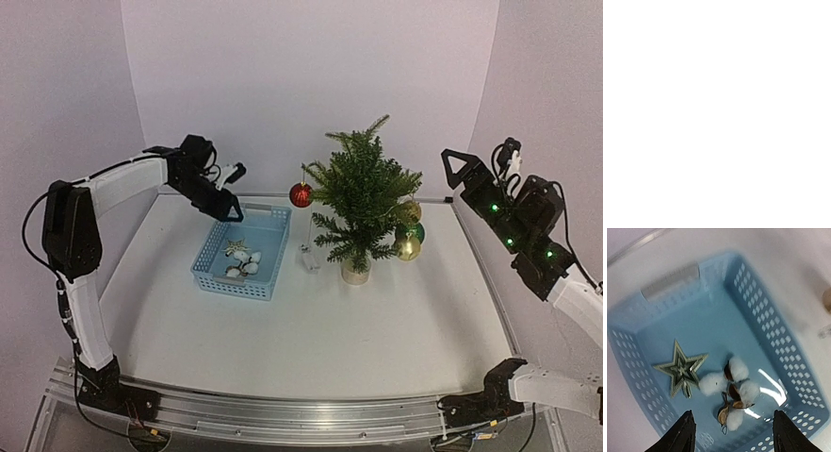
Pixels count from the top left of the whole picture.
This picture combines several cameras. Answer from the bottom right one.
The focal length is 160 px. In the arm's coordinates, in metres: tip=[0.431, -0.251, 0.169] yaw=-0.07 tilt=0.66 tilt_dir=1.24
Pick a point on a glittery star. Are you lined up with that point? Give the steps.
Glittery star: at (681, 368)
Going straight down, the gripper lands at: (715, 388)
Error right in the picture ≈ -0.053 m
Error up in the picture ≈ 0.030 m
Picture right, in the arm's axes = (cos(yaw), sin(yaw)) = (cos(-0.07), sin(-0.07)) = (0.998, -0.070)
Picture up, in the arm's axes = (-sin(yaw), cos(yaw)) = (0.070, 0.998)
Move = error right × picture right + error up × picture up = -0.053 × (0.998, -0.070) + 0.030 × (0.070, 0.998) = (-0.051, 0.034) m
Target = tip + move = (0.431, -0.251) + (-0.051, 0.034) = (0.380, -0.217) m
Length of the move = √((-0.051)² + 0.034²) = 0.061 m
Lined up (within 0.02 m)? 0.061 ≥ 0.02, so no
